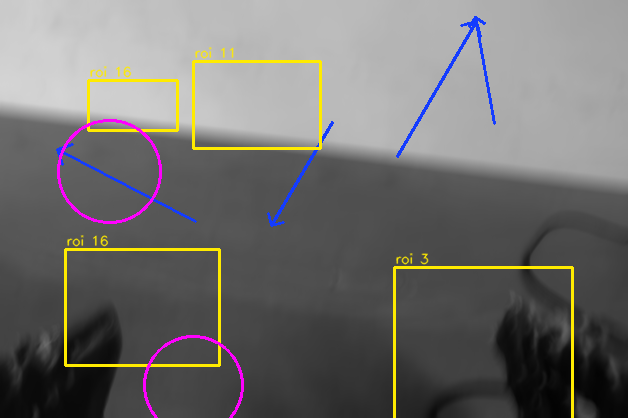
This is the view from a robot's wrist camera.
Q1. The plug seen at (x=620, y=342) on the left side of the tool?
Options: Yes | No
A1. No

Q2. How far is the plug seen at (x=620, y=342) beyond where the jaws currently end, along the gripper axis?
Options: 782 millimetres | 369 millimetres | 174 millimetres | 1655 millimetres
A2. 174 millimetres

